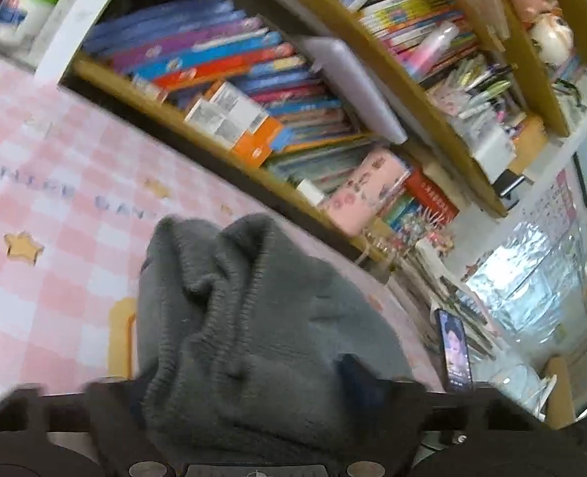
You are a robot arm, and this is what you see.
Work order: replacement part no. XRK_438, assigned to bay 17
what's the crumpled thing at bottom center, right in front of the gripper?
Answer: a grey piece of clothing or fabric
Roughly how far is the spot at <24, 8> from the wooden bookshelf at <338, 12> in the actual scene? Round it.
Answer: 0.46 meters
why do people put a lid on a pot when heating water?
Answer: It keeps the heat in so the water boils faster.
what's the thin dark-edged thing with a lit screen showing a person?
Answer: a phone
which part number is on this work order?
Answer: XRK_438
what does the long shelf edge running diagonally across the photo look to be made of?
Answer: It looks like light-coloured wood.
